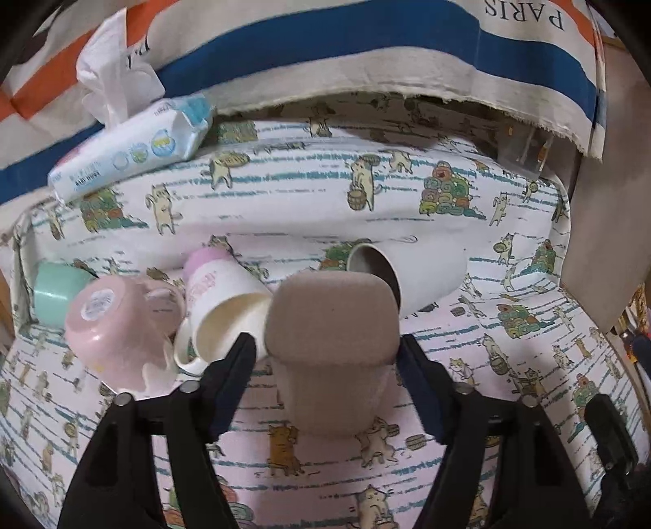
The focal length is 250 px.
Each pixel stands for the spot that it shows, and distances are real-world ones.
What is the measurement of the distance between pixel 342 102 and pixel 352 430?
0.396m

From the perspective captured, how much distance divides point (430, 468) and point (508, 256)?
0.325 m

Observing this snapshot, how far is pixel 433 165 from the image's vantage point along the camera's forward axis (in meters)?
0.227

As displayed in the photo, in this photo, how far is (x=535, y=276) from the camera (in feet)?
1.135

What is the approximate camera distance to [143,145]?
16.3cm

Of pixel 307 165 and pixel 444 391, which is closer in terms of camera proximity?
pixel 444 391

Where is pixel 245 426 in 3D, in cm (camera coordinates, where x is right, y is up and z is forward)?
(-6.0, -11.9, 15.9)

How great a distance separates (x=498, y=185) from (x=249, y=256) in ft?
1.028

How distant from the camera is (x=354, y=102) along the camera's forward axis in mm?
311

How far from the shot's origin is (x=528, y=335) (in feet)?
0.739

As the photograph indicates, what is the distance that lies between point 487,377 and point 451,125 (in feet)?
1.285

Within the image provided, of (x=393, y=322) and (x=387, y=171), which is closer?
(x=393, y=322)

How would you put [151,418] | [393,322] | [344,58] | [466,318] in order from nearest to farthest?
[151,418] < [393,322] < [344,58] < [466,318]

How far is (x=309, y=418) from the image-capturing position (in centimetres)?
13.6

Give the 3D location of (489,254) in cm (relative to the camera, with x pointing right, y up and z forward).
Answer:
(24.8, 2.6, 31.7)

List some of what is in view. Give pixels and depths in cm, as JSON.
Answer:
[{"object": "white cup", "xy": [411, 280], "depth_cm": 20.0}, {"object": "beige cup", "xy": [331, 325], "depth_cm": 11.3}, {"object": "cat-print desk", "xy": [508, 252], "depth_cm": 31.1}]

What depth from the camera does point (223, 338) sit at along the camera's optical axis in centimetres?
21.7

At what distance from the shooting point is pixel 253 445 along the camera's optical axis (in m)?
0.147
